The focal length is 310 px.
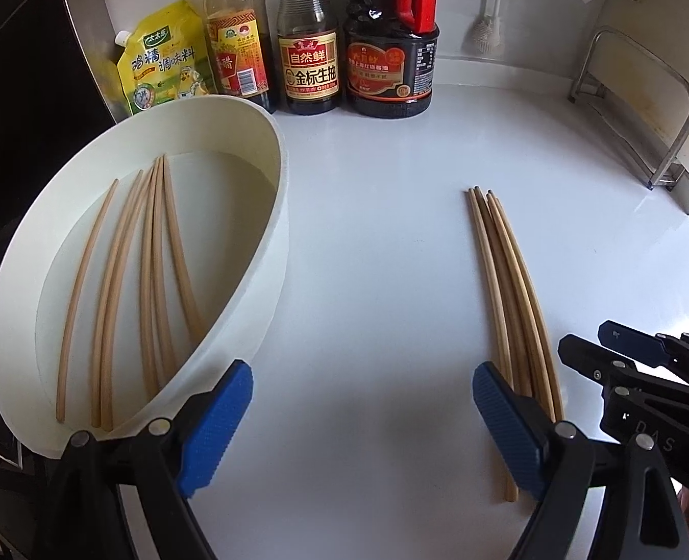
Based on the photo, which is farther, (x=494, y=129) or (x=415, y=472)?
(x=494, y=129)

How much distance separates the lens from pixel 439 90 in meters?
0.349

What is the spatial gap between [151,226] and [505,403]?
256 millimetres

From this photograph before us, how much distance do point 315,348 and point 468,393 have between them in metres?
0.097

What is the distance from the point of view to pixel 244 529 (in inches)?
5.15

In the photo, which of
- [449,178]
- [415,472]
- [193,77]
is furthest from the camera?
[193,77]

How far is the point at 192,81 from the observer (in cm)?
28.9

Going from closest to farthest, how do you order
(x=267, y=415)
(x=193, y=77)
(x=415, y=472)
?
(x=415, y=472), (x=267, y=415), (x=193, y=77)

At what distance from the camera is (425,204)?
0.794 ft

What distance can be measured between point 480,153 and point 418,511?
0.307 m

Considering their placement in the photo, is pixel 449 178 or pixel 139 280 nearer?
pixel 139 280

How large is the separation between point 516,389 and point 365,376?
0.095 m

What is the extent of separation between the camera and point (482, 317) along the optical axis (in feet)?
0.625

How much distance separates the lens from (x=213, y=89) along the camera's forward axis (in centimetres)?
30.6

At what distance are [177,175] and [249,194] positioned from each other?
0.292ft

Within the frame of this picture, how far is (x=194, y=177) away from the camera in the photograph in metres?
0.242

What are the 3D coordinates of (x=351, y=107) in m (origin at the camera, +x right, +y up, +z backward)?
(0.006, 0.201, -0.326)

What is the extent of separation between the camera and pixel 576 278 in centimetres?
20.0

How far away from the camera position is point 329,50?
255 mm

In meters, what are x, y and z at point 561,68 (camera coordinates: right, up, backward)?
(0.338, 0.340, -0.321)

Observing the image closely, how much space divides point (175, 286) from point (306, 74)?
24.3 cm

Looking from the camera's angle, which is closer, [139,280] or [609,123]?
[139,280]

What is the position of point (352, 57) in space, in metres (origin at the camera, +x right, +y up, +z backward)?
(0.005, 0.227, -0.262)
